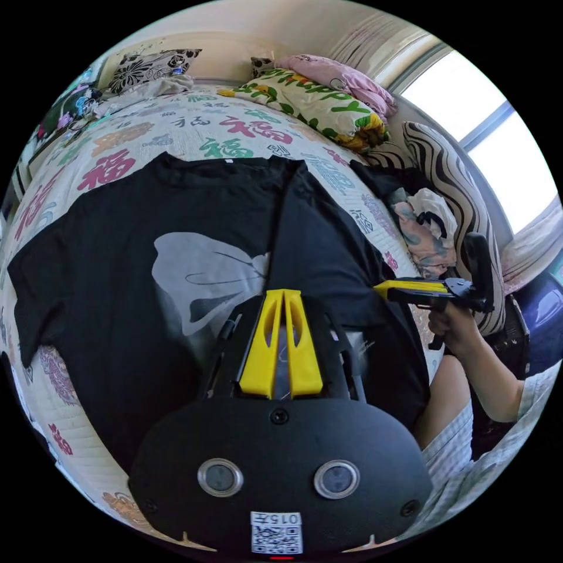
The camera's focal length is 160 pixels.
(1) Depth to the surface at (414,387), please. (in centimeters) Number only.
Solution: 27.4
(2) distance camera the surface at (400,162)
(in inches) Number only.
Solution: 26.8
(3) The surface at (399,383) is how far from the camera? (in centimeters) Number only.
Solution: 26.1
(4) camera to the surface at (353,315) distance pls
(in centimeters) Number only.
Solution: 25.5
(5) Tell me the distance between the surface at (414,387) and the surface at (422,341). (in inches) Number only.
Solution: 5.8
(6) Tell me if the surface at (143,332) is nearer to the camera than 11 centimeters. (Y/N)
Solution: N.
